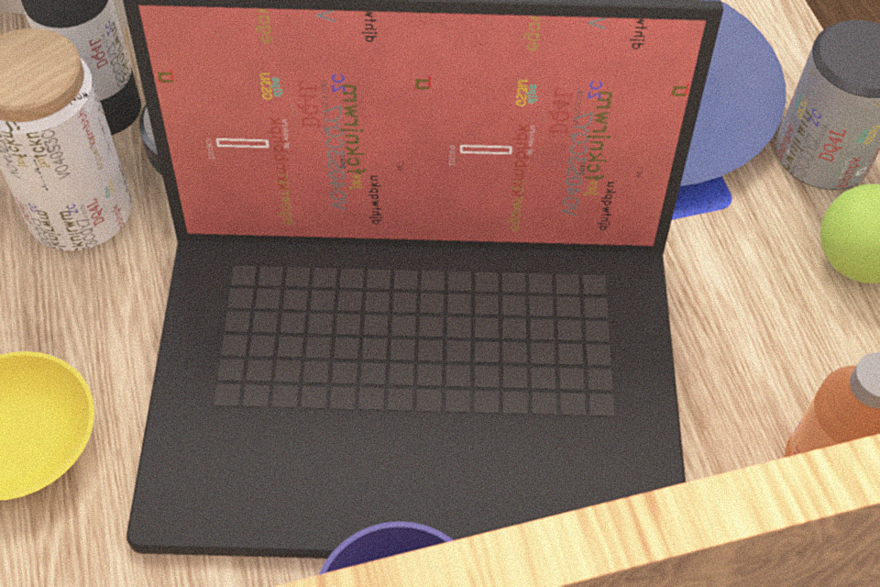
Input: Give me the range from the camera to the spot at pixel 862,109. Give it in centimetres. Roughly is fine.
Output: 82 cm or so.
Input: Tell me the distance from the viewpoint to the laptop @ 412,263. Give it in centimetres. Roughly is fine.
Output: Maybe 84 cm.
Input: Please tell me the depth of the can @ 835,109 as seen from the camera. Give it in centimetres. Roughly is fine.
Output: 83 cm or so.
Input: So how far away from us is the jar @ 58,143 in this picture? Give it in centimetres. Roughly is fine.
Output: 76 cm or so.
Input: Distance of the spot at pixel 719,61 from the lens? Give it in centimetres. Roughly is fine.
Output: Roughly 96 cm from the viewpoint.
